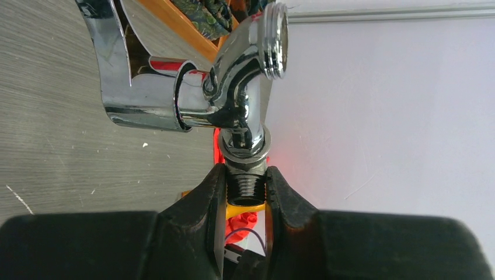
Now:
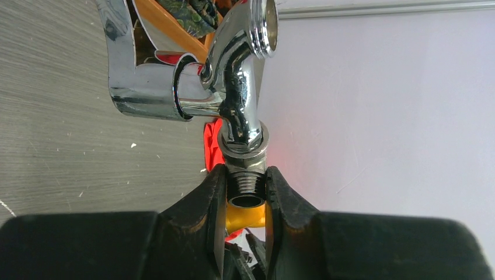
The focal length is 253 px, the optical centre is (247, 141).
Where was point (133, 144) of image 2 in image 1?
[145, 144]
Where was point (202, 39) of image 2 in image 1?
[215, 42]
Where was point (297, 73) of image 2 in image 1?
[308, 77]
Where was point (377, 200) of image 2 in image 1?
[387, 208]
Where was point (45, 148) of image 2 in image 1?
[60, 145]
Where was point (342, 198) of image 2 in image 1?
[351, 204]
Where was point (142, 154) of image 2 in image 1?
[153, 154]
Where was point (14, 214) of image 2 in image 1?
[29, 209]
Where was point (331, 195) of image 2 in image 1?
[339, 201]
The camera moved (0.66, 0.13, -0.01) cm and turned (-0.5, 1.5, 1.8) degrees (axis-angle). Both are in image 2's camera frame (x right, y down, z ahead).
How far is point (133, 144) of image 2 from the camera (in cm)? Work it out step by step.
Match in image 1: (145, 144)
Lens distortion: small
With the camera's turn undone = (145, 144) rotated by (0.5, -1.5, -1.8) degrees = (137, 145)
Shift in x = 137 - 133 = 4 px, too small to triangulate
Estimated depth ≈ 41.5 cm
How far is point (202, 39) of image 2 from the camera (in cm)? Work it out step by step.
Match in image 1: (215, 42)
Lens distortion: small
With the camera's turn undone = (215, 42) rotated by (0.5, -1.5, -1.8) degrees = (205, 40)
Shift in x = 205 - 202 = 3 px, too small to triangulate
Estimated depth ≈ 48.0 cm
